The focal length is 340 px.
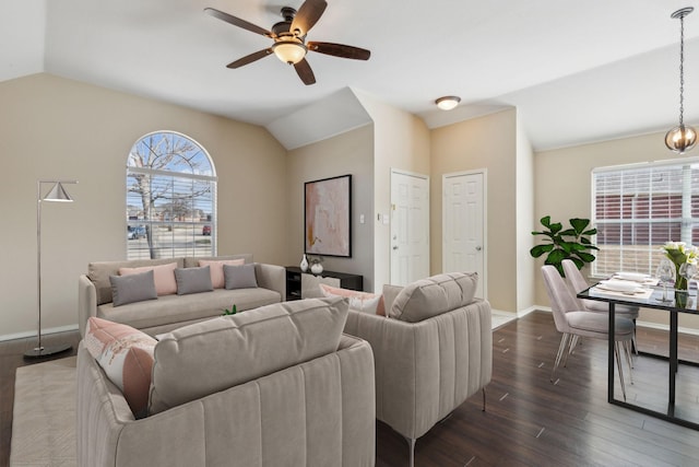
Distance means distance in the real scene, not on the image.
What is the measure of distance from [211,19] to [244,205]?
313 centimetres

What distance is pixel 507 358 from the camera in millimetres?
3238

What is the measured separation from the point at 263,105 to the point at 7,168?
2993 mm

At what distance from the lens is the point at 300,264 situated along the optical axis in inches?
219

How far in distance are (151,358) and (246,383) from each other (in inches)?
13.4

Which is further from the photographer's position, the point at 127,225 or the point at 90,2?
the point at 127,225

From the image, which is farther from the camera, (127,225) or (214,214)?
(214,214)

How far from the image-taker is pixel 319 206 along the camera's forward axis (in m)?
5.53

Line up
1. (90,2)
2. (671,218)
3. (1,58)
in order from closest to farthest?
1. (90,2)
2. (1,58)
3. (671,218)

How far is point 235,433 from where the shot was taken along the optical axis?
1.00 metres

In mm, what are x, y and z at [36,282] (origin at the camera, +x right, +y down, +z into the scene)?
(-3577, 562, 3910)

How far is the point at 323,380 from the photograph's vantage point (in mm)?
1243

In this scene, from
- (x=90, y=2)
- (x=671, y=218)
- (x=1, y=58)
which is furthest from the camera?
(x=671, y=218)

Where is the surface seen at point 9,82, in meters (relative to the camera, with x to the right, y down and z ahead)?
(-3.73, -1.65, 3.75)

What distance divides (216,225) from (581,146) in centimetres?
554

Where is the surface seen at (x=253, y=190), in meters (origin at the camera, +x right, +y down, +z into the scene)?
(-1.62, -0.72, 5.81)

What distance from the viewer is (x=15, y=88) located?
12.4 ft

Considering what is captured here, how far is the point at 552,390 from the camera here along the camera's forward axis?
2582mm

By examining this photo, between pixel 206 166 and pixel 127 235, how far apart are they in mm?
1510

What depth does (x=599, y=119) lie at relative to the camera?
175 inches

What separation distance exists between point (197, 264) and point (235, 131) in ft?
8.05

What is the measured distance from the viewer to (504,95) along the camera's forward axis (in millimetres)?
4527

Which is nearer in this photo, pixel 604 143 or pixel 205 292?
pixel 205 292
